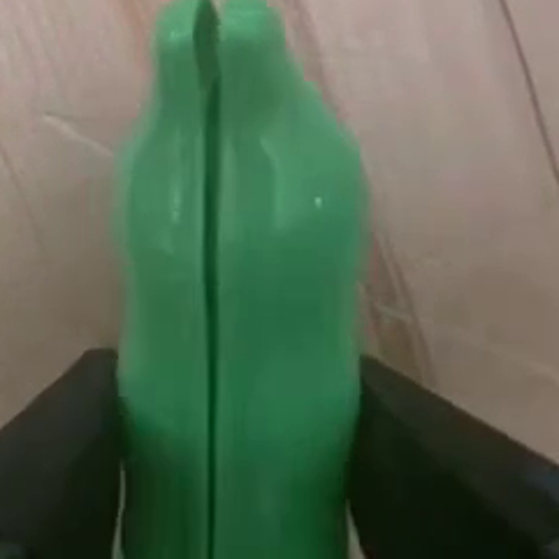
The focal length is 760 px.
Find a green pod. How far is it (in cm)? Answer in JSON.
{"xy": [244, 200], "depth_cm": 8.3}
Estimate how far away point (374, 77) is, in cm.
9.8
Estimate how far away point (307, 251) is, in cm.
8.4
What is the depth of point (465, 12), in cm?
9.7
